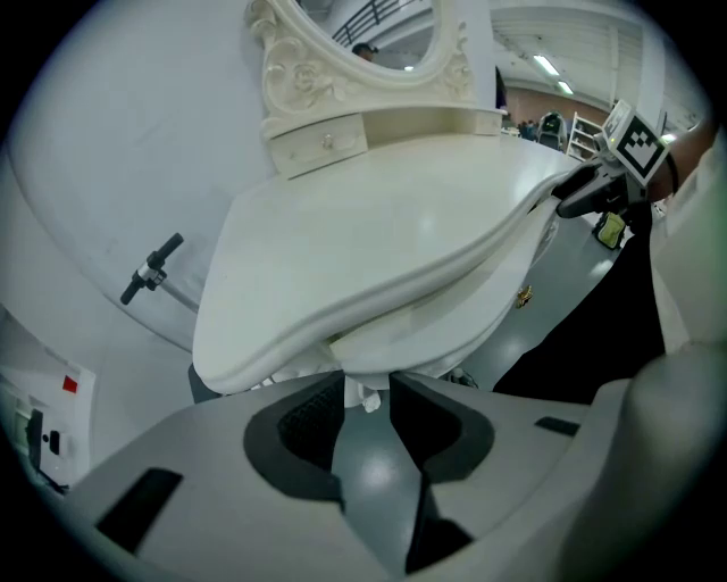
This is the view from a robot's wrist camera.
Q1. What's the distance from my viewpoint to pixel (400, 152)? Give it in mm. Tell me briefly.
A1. Pixel (400, 152) has a depth from the camera of 257 millimeters.

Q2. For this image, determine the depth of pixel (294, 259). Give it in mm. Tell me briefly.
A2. From where the picture was taken, pixel (294, 259) is about 119 millimeters away.

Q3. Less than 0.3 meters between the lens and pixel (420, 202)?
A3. yes

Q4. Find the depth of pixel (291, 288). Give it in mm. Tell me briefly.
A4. In camera coordinates, pixel (291, 288) has a depth of 102 millimeters.

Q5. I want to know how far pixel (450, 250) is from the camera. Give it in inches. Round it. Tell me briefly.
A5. The camera sees pixel (450, 250) at a depth of 4 inches.

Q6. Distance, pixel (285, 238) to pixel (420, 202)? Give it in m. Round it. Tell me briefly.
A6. Between pixel (285, 238) and pixel (420, 202), the distance is 0.12 meters.

